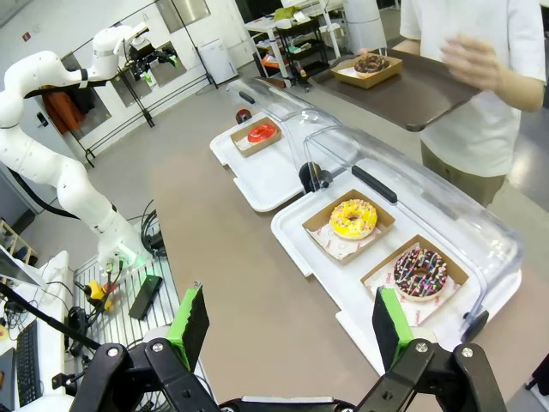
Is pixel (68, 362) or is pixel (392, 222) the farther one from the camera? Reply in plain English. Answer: Of pixel (68, 362) and pixel (392, 222), the camera is farther from pixel (68, 362).
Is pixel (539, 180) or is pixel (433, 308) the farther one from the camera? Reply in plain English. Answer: Of pixel (539, 180) and pixel (433, 308), the camera is farther from pixel (539, 180).
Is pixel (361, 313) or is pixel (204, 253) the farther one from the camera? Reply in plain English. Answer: Of pixel (361, 313) and pixel (204, 253), the camera is farther from pixel (204, 253).
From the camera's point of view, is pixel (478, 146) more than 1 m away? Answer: nope
